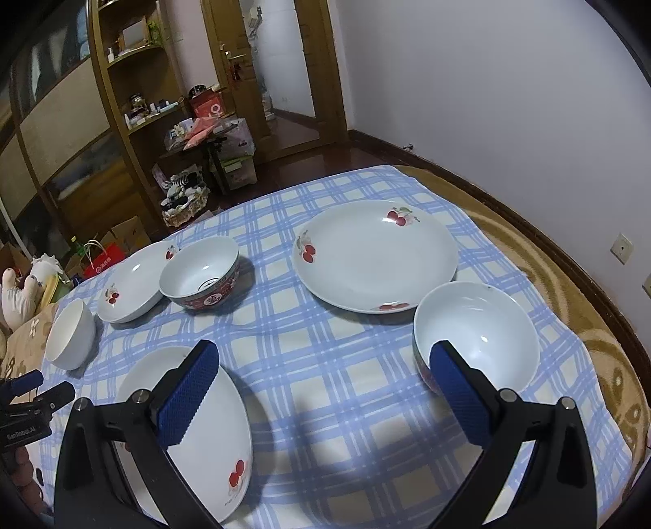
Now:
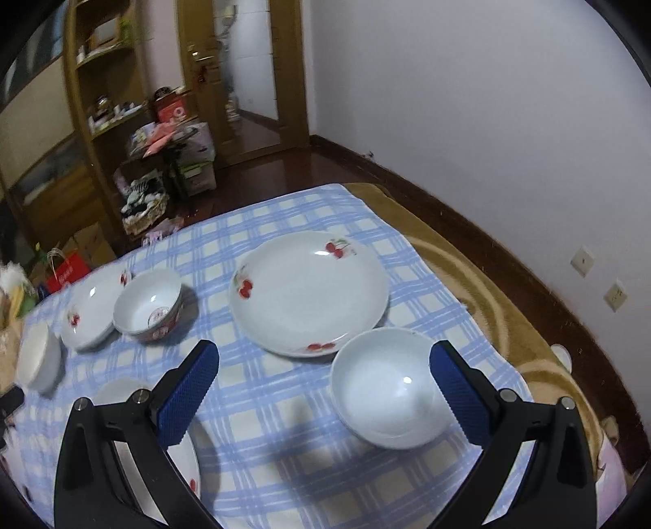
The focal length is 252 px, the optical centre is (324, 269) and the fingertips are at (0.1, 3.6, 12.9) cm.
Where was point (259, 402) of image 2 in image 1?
[327, 367]
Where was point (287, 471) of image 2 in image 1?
[356, 446]
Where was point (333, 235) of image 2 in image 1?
[395, 204]
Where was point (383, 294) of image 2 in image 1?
[452, 257]
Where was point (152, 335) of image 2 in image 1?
[203, 302]
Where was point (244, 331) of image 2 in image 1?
[311, 293]
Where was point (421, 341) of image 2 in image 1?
[499, 296]
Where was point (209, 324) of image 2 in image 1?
[268, 290]
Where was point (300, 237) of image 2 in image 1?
[362, 205]
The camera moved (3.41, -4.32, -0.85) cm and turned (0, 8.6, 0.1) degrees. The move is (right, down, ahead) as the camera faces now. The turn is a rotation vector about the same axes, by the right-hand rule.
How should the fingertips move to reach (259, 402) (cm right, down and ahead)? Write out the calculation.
Match in image 1: (327, 367)
Lens distortion: too large to triangulate
Depth ≈ 21.2 cm
Right of the camera ≈ -6.2 cm
Down from the camera ≈ 12.7 cm
From the fingertips = (right, down, depth) − fingertips = (-6.2, 12.7, 21.2) − (0.1, 3.6, 12.9) = (-6.3, 9.1, 8.3) cm
Between the fingers? no
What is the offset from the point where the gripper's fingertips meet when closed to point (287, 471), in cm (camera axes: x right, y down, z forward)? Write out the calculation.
Match in image 1: (356, 446)
Lens distortion: too large to triangulate
Depth ≈ 16.6 cm
Right of the camera ≈ -3.3 cm
Down from the camera ≈ 17.7 cm
From the fingertips = (right, down, depth) − fingertips = (-3.3, 17.7, 16.6) − (0.1, 3.6, 12.9) = (-3.4, 14.1, 3.7) cm
Between the fingers? no
